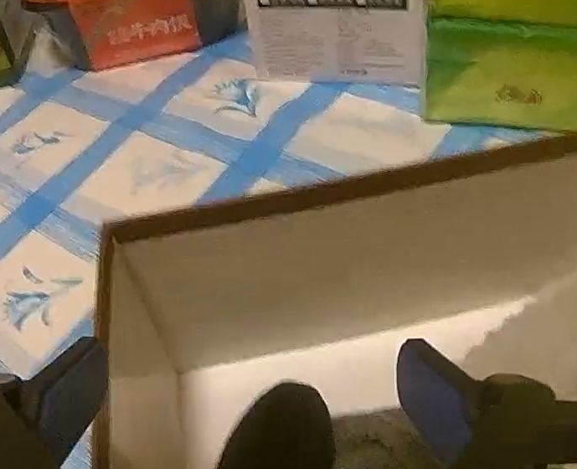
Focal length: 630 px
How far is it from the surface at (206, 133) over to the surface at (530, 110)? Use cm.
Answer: 23.2
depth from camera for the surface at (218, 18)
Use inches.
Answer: 19.9
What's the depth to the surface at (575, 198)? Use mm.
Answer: 264
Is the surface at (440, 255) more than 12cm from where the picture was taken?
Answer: yes
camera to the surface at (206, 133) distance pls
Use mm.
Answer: 446
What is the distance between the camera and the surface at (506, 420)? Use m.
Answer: 0.090
